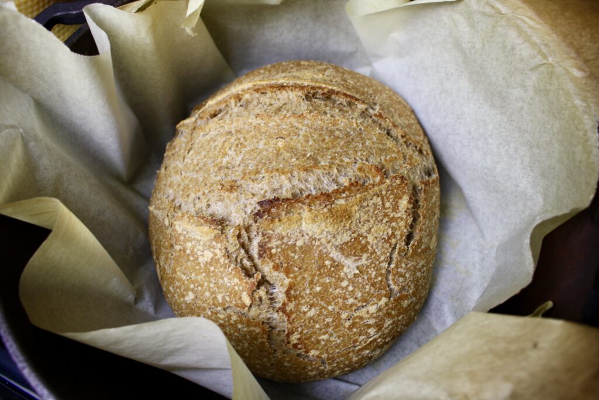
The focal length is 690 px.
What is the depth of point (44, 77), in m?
0.439
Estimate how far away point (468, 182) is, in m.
0.492
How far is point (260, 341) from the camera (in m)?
0.437
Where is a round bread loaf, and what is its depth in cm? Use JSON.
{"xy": [298, 219], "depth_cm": 42.3}
